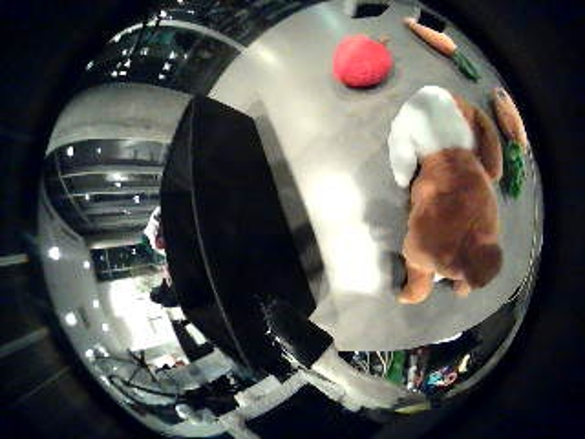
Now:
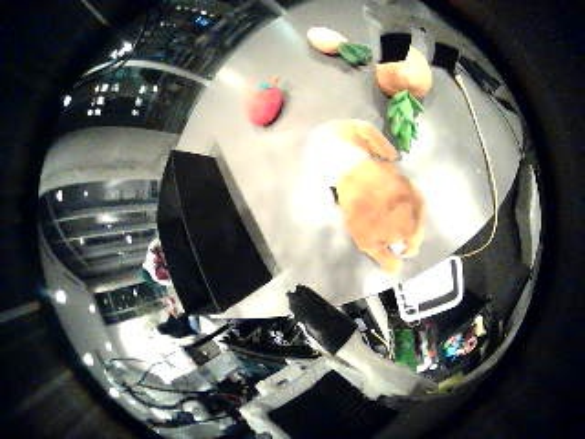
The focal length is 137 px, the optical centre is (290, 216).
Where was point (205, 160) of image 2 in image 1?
[239, 118]
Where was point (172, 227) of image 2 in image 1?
[177, 197]
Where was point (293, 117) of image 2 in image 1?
[403, 93]
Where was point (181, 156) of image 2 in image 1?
[208, 101]
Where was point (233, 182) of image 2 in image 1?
[279, 155]
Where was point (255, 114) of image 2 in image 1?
[355, 64]
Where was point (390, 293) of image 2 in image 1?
hidden
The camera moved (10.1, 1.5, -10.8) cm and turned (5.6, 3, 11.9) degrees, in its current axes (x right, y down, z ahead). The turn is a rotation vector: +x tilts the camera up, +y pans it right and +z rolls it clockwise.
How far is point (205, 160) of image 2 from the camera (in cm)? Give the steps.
Match in image 1: (239, 118)
Lens distortion: too large to triangulate
Depth by eye ≈ 33.8 cm
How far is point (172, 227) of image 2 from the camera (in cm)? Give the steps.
Match in image 1: (177, 197)
Lens distortion: too large to triangulate
Depth by eye ≈ 47.7 cm
